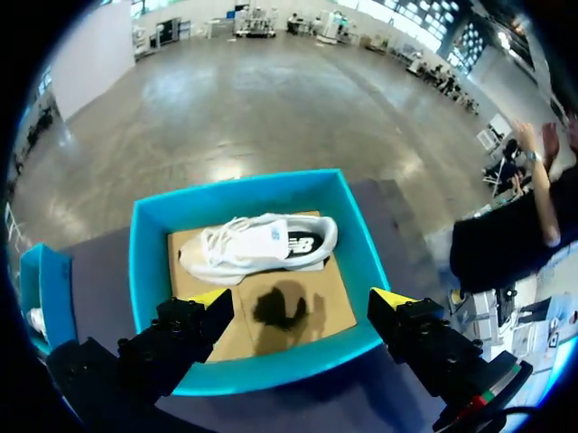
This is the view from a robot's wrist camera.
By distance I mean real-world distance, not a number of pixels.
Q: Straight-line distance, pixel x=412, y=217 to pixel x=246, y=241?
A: 48.9 cm.
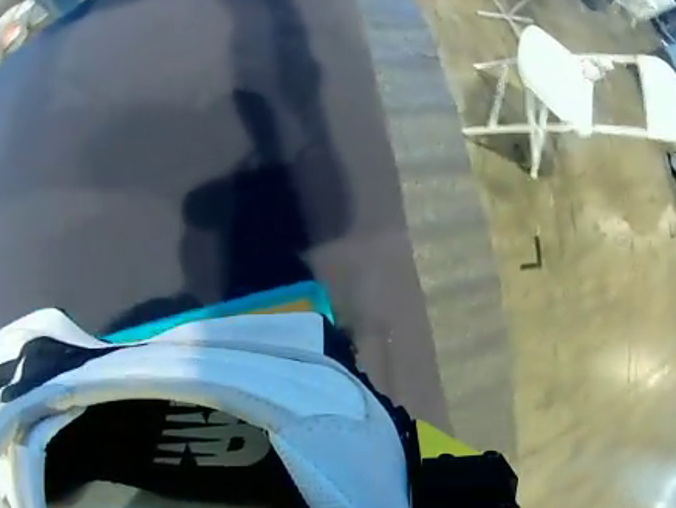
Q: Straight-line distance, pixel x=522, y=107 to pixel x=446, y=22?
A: 58.1 cm.
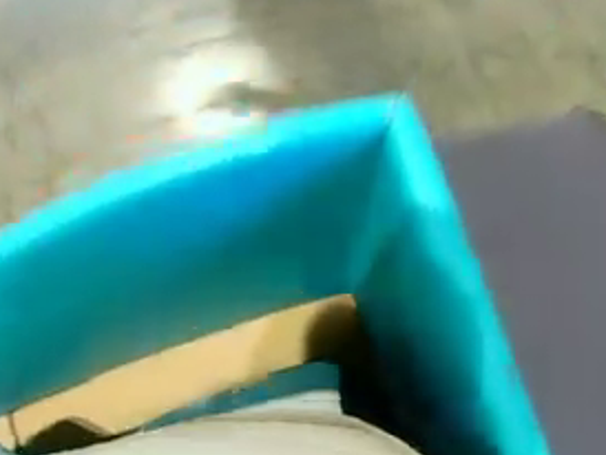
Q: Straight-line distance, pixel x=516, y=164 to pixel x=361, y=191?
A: 16.8 cm.
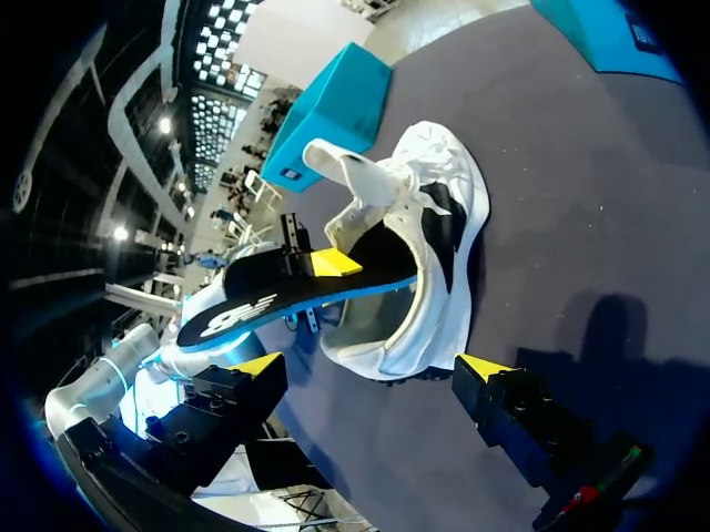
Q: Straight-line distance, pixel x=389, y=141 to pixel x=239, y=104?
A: 709.7 cm.
